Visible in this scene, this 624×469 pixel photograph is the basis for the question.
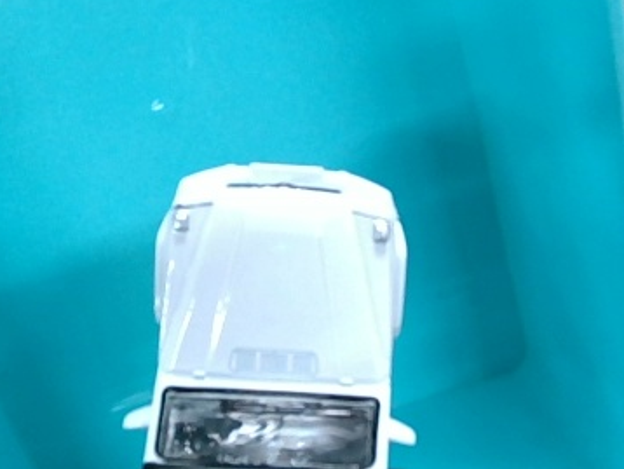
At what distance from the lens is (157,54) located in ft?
0.799

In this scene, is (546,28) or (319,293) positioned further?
(546,28)

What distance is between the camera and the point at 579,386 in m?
0.252

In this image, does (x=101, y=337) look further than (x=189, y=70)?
Yes

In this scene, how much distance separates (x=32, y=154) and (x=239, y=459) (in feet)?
0.564

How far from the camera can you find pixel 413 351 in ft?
0.951

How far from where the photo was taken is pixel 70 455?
0.290 m

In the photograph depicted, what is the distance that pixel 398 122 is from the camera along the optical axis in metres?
0.258

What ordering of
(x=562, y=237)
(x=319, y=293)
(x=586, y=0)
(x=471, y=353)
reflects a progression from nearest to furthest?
1. (x=319, y=293)
2. (x=586, y=0)
3. (x=562, y=237)
4. (x=471, y=353)

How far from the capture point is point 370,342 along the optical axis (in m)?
0.130

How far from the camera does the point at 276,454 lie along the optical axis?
0.404 feet

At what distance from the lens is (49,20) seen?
0.237m

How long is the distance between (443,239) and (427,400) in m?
0.075

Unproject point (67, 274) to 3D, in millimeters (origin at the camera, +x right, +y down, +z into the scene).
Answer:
(-96, 16, 266)

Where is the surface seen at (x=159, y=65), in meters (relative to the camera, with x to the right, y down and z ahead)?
(-0.055, -0.060, 0.245)

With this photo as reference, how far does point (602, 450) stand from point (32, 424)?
22.7 cm

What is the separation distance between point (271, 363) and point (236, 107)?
0.145 m

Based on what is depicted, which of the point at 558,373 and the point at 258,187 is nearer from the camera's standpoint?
the point at 258,187

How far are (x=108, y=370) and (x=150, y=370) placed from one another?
1.7cm

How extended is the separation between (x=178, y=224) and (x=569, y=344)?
0.173 metres

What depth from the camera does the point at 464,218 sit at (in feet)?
0.896

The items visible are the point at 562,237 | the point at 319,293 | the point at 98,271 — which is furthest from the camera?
the point at 98,271

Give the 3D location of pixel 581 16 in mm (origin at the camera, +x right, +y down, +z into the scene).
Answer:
(70, -57, 177)
